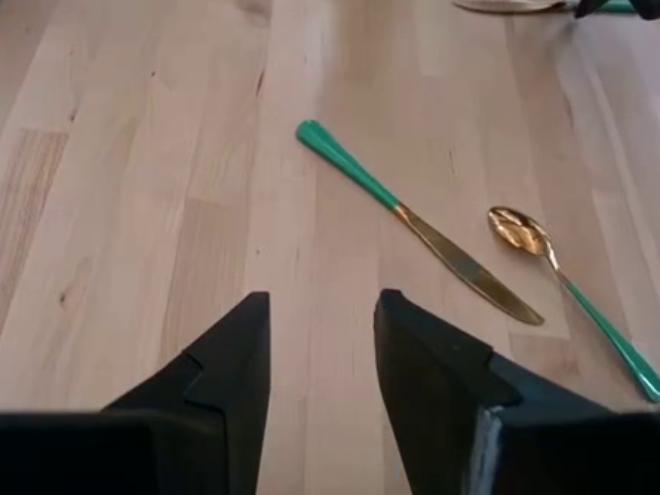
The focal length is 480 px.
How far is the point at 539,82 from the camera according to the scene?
0.481 metres

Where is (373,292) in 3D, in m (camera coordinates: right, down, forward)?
(0.028, 0.031, 0.340)

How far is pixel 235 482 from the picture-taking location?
68 mm

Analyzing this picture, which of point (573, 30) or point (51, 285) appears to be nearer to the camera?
point (51, 285)

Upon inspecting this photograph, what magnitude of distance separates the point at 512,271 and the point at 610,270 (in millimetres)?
83

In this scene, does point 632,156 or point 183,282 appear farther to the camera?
point 632,156

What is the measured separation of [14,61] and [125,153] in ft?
0.424

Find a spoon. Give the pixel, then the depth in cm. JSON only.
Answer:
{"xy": [568, 291], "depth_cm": 37.8}

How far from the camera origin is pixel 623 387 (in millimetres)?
353

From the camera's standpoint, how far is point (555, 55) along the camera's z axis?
1.654 feet

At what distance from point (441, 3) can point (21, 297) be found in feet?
1.539

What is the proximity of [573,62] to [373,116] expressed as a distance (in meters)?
0.236

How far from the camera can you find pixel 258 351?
0.272 feet

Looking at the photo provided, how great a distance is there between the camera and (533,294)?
370mm

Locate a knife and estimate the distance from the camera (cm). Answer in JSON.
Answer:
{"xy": [420, 226], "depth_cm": 37.3}

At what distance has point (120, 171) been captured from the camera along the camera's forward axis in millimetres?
336

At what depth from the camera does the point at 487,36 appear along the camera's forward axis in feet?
1.625

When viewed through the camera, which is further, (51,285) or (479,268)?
(479,268)

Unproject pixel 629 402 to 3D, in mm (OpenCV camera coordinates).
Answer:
(199, 104, 348)
